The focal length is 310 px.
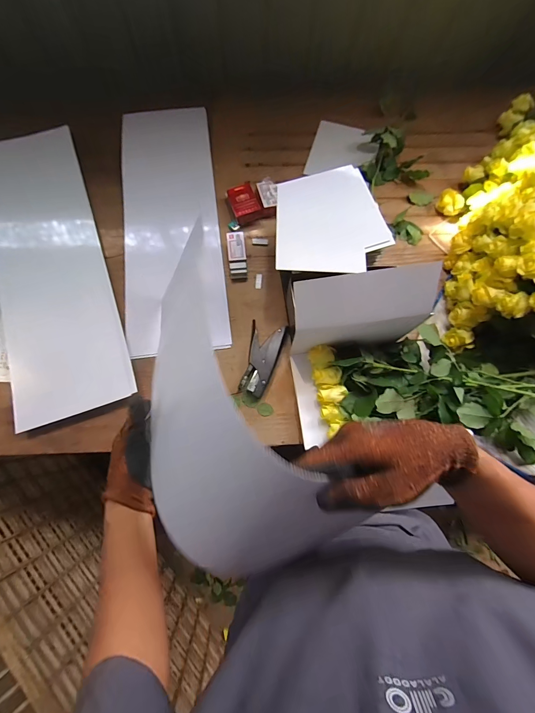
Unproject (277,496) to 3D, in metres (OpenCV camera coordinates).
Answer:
(0.015, 0.206, 0.460)

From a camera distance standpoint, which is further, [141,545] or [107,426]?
[107,426]

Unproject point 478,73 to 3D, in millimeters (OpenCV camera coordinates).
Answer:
(579, -777, 857)

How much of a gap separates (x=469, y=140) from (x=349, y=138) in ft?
1.346

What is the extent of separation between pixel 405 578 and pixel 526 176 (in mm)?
710

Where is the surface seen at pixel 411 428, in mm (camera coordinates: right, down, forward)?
(123, 61, 268)

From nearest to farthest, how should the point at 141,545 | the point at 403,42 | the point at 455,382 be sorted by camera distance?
the point at 141,545, the point at 455,382, the point at 403,42

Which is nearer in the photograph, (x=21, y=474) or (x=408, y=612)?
(x=408, y=612)

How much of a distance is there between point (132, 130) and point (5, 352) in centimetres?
59.9

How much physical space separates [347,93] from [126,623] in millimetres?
1263

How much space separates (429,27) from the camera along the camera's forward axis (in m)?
0.786

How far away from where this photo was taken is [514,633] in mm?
228

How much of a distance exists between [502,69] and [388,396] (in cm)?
100.8

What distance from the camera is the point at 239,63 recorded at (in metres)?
0.829

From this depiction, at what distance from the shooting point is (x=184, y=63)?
0.811 meters

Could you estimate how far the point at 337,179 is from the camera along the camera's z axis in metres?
0.590

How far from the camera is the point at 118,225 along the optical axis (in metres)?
0.703

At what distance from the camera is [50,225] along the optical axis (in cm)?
66.3

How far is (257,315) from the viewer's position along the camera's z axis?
0.648 metres

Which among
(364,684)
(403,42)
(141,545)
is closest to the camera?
(364,684)

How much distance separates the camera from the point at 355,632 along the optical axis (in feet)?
0.851

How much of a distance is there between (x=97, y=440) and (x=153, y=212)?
509 millimetres

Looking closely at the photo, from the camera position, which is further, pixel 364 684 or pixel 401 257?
pixel 401 257
